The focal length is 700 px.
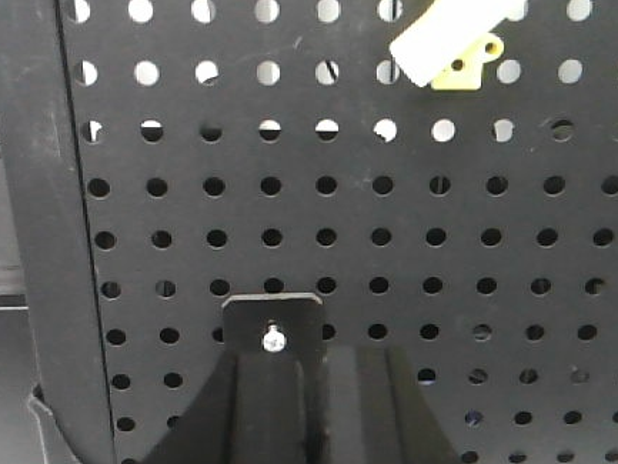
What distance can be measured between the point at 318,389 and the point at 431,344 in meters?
0.122

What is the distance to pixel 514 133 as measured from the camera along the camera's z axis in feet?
0.617

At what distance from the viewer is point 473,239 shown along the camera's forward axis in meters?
0.200

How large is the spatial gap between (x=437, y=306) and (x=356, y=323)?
25 millimetres

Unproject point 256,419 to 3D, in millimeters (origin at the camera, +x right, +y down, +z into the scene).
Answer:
(-7, 24, 89)

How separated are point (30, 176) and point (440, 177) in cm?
11.2

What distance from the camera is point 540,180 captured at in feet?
0.635

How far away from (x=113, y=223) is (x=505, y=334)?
0.393ft

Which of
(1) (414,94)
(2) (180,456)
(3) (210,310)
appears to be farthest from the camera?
(3) (210,310)

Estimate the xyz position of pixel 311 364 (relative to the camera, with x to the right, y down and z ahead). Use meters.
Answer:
(0.001, 0.040, 0.213)

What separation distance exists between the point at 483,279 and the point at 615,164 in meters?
0.048

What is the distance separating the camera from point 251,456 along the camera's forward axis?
3.26 inches

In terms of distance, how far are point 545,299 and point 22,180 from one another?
15.2 cm

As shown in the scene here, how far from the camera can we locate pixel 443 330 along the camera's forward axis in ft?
0.697

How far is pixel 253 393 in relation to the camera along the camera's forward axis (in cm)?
9.4

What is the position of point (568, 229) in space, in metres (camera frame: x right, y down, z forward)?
(0.073, -0.001, 0.199)

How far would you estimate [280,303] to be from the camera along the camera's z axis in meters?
0.206

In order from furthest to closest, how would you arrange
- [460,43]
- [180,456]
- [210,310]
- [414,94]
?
1. [210,310]
2. [414,94]
3. [460,43]
4. [180,456]

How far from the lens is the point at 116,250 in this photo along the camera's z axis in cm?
20.1

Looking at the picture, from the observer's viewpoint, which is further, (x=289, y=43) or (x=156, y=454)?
(x=289, y=43)

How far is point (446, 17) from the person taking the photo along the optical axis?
6.44 inches

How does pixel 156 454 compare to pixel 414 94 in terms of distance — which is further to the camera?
pixel 414 94

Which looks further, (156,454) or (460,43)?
(460,43)
